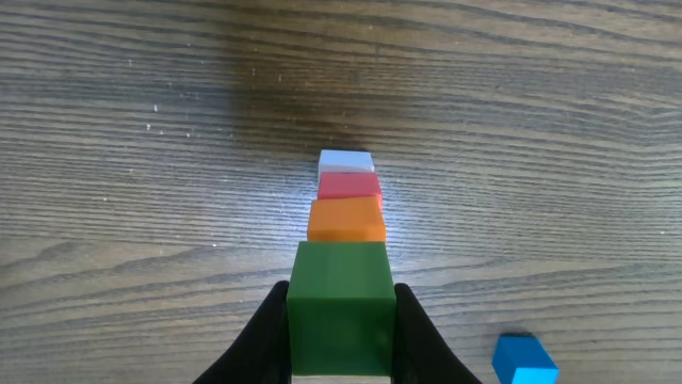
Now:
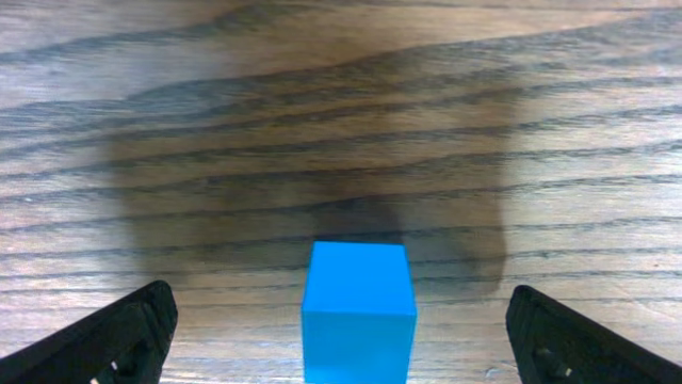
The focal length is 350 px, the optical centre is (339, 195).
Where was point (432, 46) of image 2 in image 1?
[560, 269]
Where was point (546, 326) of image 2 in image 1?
on the gripper
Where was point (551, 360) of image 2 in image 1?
on the gripper
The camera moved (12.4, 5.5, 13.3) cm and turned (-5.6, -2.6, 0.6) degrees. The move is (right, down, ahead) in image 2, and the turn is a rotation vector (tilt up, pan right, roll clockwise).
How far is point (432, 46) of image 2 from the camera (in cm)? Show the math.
Match in image 1: (560, 269)
Lens distortion: small
Without the rotation = (560, 269) rotated by (5.6, 2.6, -0.6) degrees = (580, 233)
Parallax in y = 233 - 46 = 187 px
Pixels from centre = 233 - 195 = 38 px
Depth = (focal length * move down - pixels from centre * move ahead) / parallax = (350 * 5.5 - 38 * 13.3) / 187 = (1925 - 505.4) / 187 = 1419.6 / 187 = 7.6 cm
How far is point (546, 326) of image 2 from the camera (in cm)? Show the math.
Match in image 1: it moves with the camera, so can't triangulate
Depth ~ 8.0 cm
